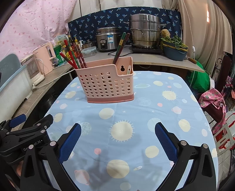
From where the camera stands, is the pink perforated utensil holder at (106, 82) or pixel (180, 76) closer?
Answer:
The pink perforated utensil holder at (106, 82) is nearer the lens.
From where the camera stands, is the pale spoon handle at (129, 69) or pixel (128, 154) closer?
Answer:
Pixel (128, 154) is nearer the lens.
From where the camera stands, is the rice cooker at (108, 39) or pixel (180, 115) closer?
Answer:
Pixel (180, 115) is nearer the lens.
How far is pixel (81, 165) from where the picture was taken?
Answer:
Somewhere near 17.6 cm.
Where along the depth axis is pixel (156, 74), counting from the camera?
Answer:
Close to 46.8 cm.
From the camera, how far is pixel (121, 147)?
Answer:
The depth is 21.2 cm.
